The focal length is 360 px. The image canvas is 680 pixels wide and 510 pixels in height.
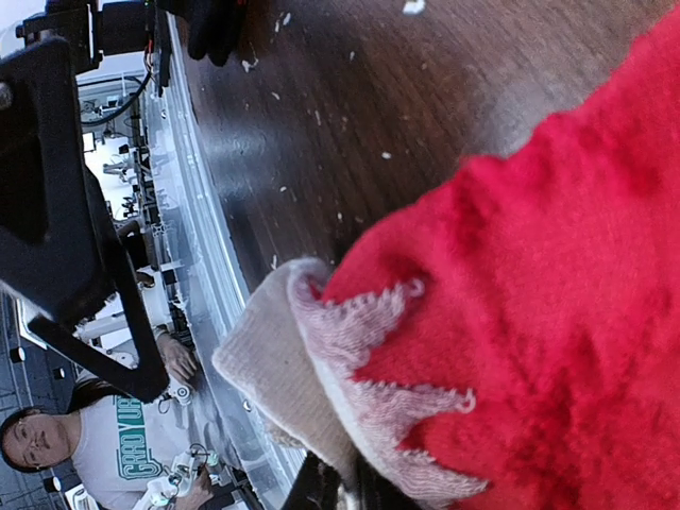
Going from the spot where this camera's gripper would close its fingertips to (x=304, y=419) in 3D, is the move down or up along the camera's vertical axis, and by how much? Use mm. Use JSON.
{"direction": "up", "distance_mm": 20}

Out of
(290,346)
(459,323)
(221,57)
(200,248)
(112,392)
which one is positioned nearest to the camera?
(459,323)

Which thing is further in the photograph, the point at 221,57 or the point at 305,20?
the point at 221,57

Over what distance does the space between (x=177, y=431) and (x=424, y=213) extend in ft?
3.447

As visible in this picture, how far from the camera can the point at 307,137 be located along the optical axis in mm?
90

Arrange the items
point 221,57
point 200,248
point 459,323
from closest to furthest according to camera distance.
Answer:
point 459,323, point 221,57, point 200,248

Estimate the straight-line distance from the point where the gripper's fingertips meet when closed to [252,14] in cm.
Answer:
14.2

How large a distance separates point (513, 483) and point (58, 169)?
11.4 cm

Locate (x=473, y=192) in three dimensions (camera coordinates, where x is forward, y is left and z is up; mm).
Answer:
(48, -18, 8)

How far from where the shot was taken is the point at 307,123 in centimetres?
8.9

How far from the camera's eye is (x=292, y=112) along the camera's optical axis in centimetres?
9.4

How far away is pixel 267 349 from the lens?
0.074m

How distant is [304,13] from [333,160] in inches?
1.59

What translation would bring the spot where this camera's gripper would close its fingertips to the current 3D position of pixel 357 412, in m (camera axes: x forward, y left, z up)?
(-0.032, -0.001, 0.026)

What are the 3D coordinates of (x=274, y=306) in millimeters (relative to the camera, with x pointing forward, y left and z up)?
(77, 15, -12)

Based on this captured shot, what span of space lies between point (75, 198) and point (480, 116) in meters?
0.084

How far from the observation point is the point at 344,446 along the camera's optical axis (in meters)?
0.068

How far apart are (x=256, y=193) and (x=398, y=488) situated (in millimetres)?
110

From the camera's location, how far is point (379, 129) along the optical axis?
0.066 m

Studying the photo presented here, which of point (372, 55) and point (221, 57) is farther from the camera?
point (221, 57)

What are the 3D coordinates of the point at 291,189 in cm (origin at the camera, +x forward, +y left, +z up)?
(10.6, 1.6, 1.9)

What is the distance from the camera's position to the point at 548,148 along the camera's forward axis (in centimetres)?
3.8

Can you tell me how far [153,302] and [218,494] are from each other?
1.874 ft

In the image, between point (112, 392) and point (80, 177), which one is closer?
point (80, 177)

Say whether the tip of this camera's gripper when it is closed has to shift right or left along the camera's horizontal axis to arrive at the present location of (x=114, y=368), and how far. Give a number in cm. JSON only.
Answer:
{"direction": "left", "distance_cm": 9.8}

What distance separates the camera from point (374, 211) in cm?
7.3

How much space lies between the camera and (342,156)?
7.9cm
